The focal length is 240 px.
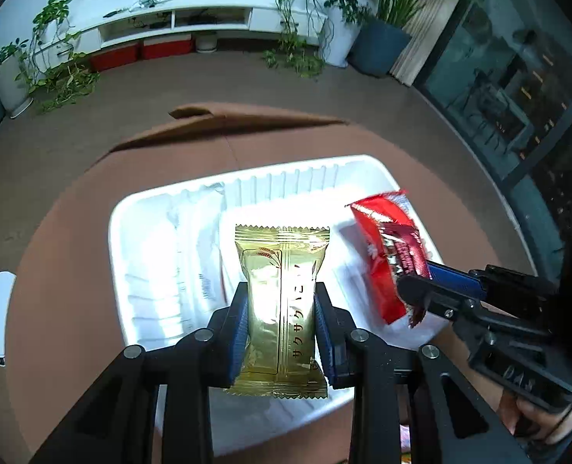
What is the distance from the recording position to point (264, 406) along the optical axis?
15.6 centimetres

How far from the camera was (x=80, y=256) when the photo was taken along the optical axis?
0.172 metres

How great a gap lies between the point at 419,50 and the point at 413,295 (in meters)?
2.394

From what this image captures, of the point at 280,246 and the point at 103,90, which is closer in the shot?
the point at 280,246

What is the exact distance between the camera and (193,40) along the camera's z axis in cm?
113.9

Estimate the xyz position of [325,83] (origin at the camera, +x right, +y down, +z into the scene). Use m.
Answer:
(0.258, -0.960, 1.326)

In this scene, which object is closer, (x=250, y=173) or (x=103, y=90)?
(x=250, y=173)

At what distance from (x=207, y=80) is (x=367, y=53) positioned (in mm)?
1263

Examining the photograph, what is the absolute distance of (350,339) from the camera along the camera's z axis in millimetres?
76

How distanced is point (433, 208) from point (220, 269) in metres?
0.329

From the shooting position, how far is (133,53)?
0.999m

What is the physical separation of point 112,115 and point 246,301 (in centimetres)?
125.1

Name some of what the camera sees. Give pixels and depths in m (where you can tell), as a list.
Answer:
- dark red packet [404,248]: 0.173 m
- white tray [153,209]: 0.188 m
- round brown table [75,233]: 0.179 m
- gold snack packet [281,291]: 0.113 m
- bright red packet [376,243]

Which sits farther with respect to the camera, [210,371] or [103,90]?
[103,90]

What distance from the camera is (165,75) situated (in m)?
1.036

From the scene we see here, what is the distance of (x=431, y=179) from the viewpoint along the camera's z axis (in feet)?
1.199

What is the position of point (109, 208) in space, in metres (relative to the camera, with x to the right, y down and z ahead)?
(-0.185, -0.025, 0.201)

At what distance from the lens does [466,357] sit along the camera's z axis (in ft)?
0.734
